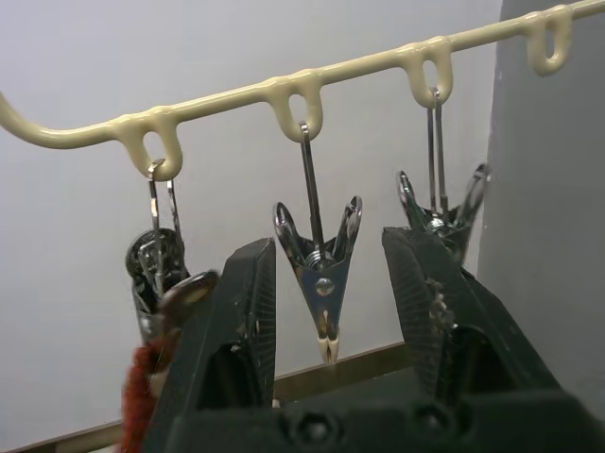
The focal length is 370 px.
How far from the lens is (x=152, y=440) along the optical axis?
2.28 inches

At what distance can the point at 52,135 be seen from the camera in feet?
0.508

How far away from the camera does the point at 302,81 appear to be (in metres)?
0.162

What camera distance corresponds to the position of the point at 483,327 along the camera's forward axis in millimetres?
65

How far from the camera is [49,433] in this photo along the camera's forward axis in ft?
2.818

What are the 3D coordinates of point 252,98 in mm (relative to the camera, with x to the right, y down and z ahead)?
(-23, -56, 161)

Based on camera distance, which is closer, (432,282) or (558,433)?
(558,433)

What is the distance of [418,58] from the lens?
173mm

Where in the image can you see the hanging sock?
(142, 396)

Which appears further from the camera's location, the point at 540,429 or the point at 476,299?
the point at 476,299

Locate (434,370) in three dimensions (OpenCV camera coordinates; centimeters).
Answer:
(2.4, 2.7, 7.0)

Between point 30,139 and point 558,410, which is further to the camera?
point 30,139

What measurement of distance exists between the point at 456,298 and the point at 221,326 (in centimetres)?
4.4

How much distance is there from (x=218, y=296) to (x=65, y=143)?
0.417ft

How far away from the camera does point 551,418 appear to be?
2.00 inches

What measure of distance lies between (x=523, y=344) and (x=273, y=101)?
0.439 ft

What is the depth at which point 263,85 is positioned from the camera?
0.526 feet

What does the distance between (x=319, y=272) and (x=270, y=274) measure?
0.057 feet
